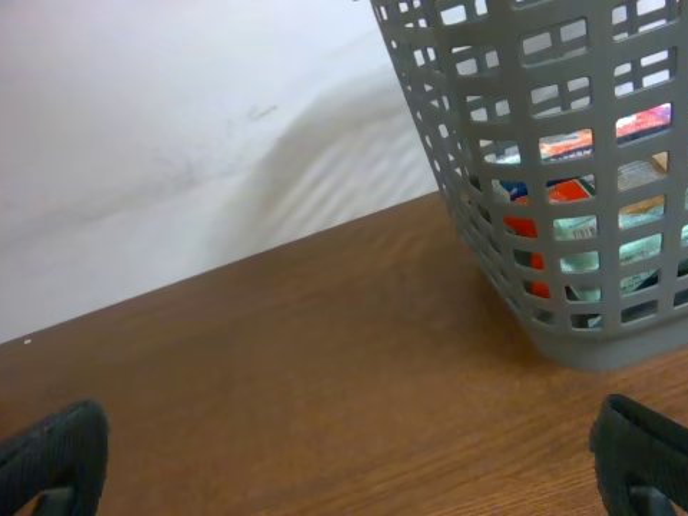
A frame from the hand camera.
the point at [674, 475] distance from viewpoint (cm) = 6.3
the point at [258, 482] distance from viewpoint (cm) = 31.4
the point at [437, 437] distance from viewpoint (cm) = 29.5
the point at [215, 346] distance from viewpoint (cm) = 48.0
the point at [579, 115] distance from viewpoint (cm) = 19.4
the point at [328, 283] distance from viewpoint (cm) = 51.2
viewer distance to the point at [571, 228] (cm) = 24.7
